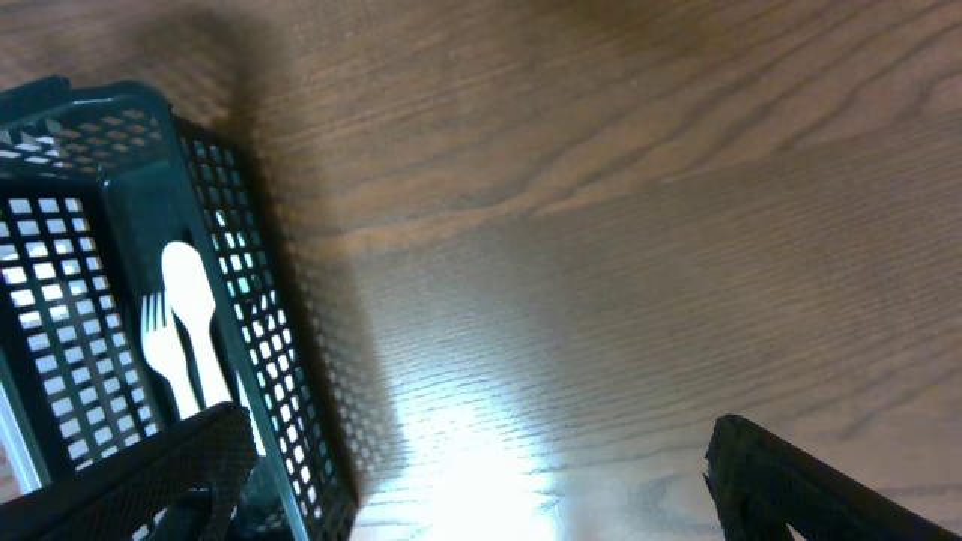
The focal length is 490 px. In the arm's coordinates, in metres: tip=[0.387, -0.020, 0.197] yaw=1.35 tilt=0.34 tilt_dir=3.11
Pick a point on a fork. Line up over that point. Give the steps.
Fork: pixel (166, 355)
Spot straight below the gripper: (501, 294)
Offset right in the image ≈ -0.216 m
Offset up in the image ≈ -0.042 m
Image right, in the arm's axes = (cos(yaw), sin(yaw)) = (cos(1.35), sin(1.35)) = (0.219, 0.976)
Image up, in the arm's axes = (-sin(yaw), cos(yaw)) = (-0.976, 0.219)
Move = offset right × image right + offset up × image up = -0.216 × (0.219, 0.976) + (-0.042) × (-0.976, 0.219) = (-0.006, -0.220) m
New position = tip + move = (0.387, -0.020) + (-0.006, -0.220) = (0.381, -0.240) m
Distance to move = √((-0.006)² + (-0.220)²) = 0.220 m
Lined up to begin with (within 0.02 m)? 0.220 ≥ 0.02, so no
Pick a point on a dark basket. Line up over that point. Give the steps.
Dark basket: pixel (125, 181)
Spot straight below the gripper: (501, 294)
Offset right in the image ≈ -0.240 m
Offset up in the image ≈ 0.070 m
Image right, in the arm's axes = (cos(yaw), sin(yaw)) = (cos(1.35), sin(1.35)) = (0.219, 0.976)
Image up, in the arm's axes = (-sin(yaw), cos(yaw)) = (-0.976, 0.219)
Move = offset right × image right + offset up × image up = -0.240 × (0.219, 0.976) + 0.070 × (-0.976, 0.219) = (-0.121, -0.219) m
New position = tip + move = (0.387, -0.020) + (-0.121, -0.219) = (0.266, -0.239) m
Distance to move = √((-0.121)² + (-0.219)²) = 0.250 m
Lined up to begin with (within 0.02 m)? 0.250 ≥ 0.02, so no
